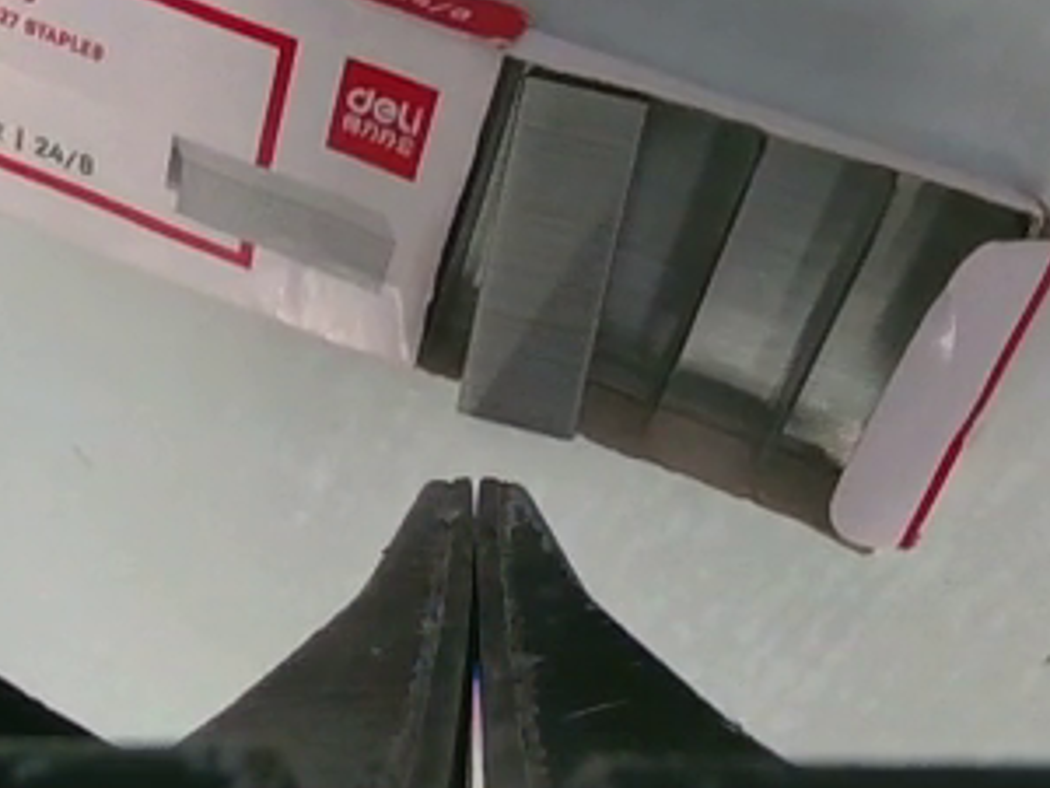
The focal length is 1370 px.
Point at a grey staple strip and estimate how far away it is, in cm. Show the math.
Position in the image: (561, 194)
Endpoints: (513, 422), (584, 90)
Apparent size = sqrt((584 - 513)**2 + (422 - 90)**2) = 340 px
True size ~ 3.6 cm
Distance from the camera = focal length * true size / apparent size = 1370 * 3.6 / 340 = 14.5 cm
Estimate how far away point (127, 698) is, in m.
0.204
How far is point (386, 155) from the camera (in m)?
0.137
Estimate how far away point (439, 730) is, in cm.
8.1
